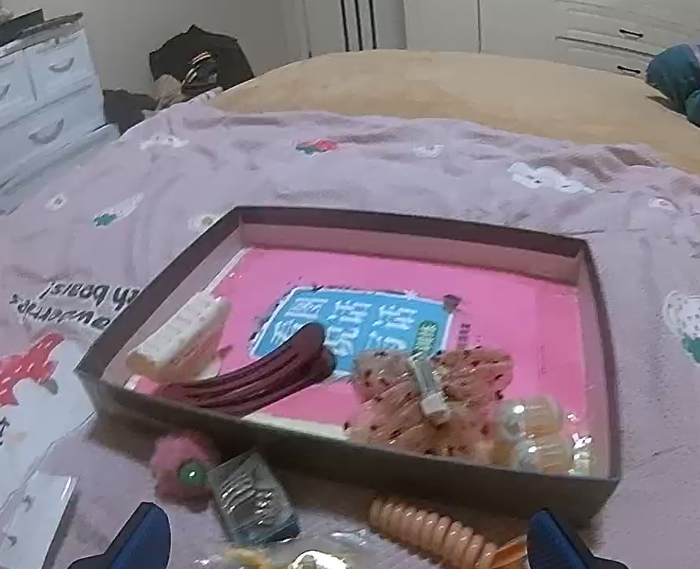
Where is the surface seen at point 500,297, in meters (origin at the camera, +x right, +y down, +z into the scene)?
(0.112, 0.008, 0.354)

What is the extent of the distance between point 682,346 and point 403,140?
17.22 inches

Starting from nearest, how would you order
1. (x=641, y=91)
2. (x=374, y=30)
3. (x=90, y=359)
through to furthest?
(x=90, y=359)
(x=641, y=91)
(x=374, y=30)

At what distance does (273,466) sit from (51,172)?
59.81 inches

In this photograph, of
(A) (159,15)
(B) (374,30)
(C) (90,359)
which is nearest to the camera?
(C) (90,359)

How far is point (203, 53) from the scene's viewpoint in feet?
6.94

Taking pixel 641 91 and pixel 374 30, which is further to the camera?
pixel 374 30

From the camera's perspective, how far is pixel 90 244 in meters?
0.47

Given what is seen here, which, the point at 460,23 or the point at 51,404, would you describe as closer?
the point at 51,404

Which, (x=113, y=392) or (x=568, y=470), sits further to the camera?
(x=113, y=392)

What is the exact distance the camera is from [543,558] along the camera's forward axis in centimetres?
9.2

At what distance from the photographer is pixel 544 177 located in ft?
1.67

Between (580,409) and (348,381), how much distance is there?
141 mm

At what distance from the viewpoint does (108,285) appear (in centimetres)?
40.2

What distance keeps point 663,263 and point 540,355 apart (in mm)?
174

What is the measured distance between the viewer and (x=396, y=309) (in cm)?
34.0

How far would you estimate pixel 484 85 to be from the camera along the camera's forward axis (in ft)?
3.42

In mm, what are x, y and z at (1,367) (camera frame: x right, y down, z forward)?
(-295, 55, 331)

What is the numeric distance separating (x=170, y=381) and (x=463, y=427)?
168 millimetres

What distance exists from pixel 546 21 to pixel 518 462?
8.502 ft

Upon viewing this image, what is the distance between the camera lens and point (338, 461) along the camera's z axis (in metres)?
0.22

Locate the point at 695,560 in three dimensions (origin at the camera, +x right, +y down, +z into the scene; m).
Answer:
(0.171, 0.123, 0.163)

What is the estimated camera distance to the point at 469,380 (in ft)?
0.82
